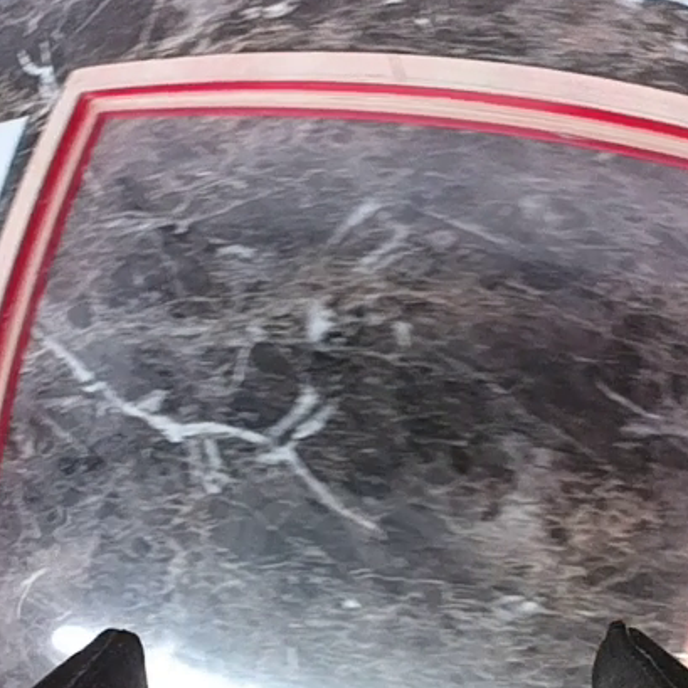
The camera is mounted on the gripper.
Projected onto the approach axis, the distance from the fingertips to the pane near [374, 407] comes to 111 millimeters.
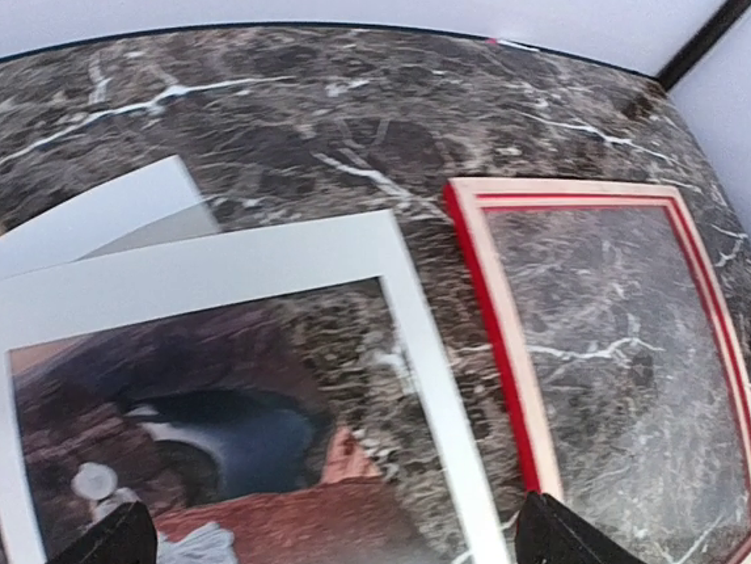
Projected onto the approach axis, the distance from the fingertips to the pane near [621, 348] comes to 221 millimeters.
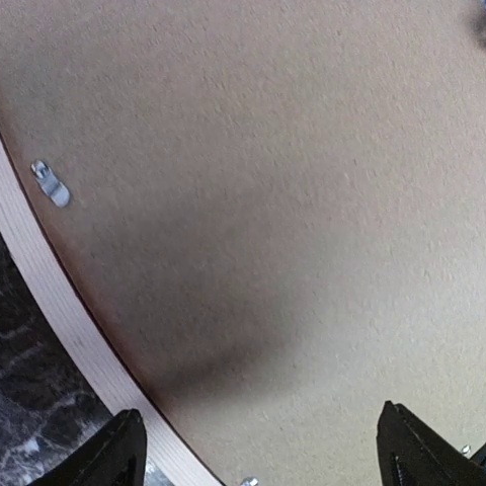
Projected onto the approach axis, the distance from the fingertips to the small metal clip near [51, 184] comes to 59 millimeters.
